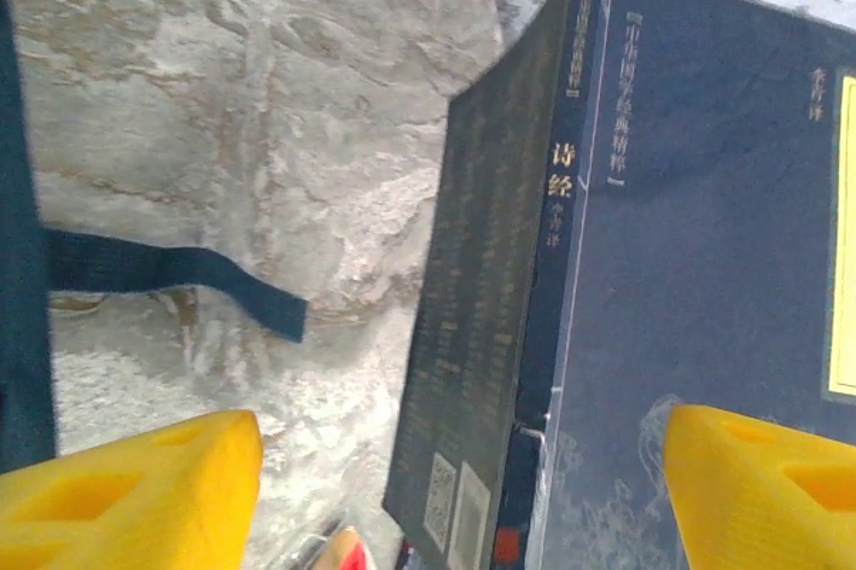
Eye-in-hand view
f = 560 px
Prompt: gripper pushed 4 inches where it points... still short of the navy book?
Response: No.

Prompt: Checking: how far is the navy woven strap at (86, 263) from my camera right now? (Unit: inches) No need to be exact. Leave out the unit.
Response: 9

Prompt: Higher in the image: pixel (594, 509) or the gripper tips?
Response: The gripper tips.

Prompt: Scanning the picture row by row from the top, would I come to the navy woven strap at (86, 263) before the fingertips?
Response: Yes.

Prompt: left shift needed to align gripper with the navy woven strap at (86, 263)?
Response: Yes.

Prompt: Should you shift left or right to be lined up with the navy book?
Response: right

